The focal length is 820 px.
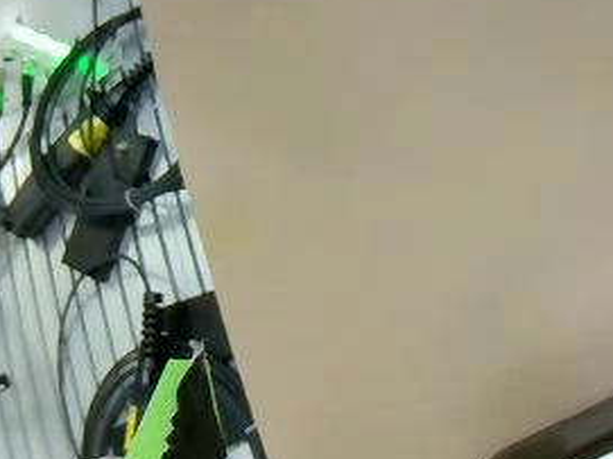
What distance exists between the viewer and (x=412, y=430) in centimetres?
45.5

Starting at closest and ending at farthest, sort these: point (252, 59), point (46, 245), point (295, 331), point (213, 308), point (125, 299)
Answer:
1. point (295, 331)
2. point (252, 59)
3. point (213, 308)
4. point (125, 299)
5. point (46, 245)

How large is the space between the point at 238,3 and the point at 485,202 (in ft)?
0.84

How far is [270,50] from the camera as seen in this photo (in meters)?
0.57

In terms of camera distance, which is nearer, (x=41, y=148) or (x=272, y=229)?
(x=272, y=229)

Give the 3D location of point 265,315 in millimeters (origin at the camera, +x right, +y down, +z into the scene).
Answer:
(-27, 55, 522)

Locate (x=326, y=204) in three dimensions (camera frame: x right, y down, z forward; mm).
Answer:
(13, -15, 515)

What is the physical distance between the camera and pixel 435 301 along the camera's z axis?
46.5 centimetres

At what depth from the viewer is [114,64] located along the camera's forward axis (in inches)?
33.71

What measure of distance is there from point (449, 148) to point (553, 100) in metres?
0.07

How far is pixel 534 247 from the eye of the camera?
1.445 ft

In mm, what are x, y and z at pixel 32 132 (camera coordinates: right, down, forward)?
(-294, -96, 836)

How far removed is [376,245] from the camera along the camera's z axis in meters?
0.49

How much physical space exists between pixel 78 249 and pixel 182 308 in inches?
5.48

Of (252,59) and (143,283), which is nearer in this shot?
(252,59)

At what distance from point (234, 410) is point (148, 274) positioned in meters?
0.17

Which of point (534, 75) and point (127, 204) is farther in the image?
point (127, 204)

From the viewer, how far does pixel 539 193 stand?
0.45 meters

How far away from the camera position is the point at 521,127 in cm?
45.8

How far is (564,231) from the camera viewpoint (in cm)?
43.3

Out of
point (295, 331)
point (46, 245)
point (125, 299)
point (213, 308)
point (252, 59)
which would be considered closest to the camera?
point (295, 331)

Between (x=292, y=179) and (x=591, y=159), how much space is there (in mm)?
194

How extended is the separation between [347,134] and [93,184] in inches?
14.82
